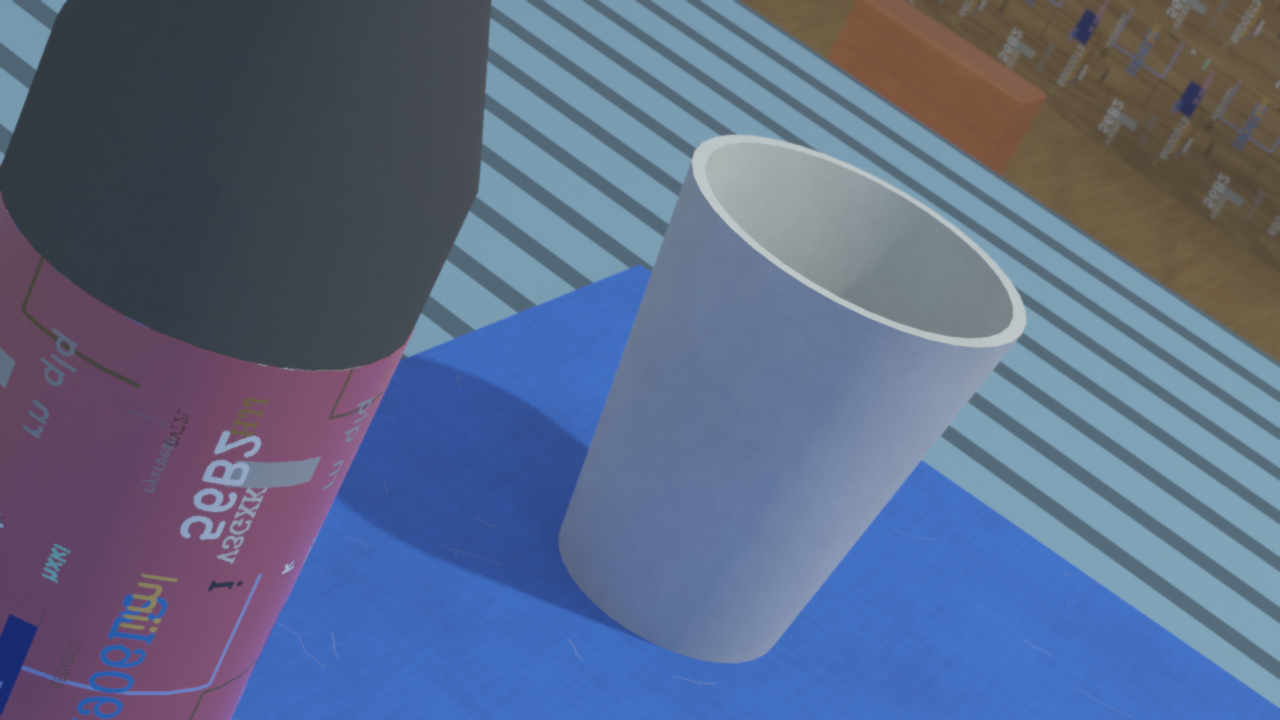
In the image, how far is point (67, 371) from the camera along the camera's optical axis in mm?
320

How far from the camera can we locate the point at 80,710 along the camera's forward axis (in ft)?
1.124

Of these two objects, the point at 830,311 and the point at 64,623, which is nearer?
the point at 64,623

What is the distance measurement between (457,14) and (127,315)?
0.186ft

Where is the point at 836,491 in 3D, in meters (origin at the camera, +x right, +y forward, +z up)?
(0.040, 0.506, -0.027)

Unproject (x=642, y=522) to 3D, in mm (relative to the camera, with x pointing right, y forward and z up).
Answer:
(1, 518, -34)

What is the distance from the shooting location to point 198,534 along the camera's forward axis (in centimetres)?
33.2

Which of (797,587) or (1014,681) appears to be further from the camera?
(1014,681)

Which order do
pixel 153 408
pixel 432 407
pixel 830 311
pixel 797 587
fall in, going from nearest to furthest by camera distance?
pixel 153 408 < pixel 830 311 < pixel 797 587 < pixel 432 407

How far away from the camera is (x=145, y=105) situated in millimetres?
306

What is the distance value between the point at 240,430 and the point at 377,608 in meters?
0.175

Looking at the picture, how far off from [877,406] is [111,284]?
0.213m

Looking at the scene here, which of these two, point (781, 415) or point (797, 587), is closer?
point (781, 415)

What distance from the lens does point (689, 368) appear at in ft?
1.643

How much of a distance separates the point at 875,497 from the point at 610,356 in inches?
5.34

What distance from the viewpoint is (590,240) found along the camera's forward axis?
2.276ft

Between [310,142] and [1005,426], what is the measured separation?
43.3 cm

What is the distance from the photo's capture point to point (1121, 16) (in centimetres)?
371.1

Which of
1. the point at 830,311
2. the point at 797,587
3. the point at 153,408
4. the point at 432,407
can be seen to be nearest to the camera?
the point at 153,408

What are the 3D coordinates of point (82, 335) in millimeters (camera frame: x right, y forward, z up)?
(-71, 317, 3)

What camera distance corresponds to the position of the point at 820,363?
486 mm

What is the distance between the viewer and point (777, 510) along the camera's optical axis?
50.7 cm

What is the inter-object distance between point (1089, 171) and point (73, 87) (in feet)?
11.136
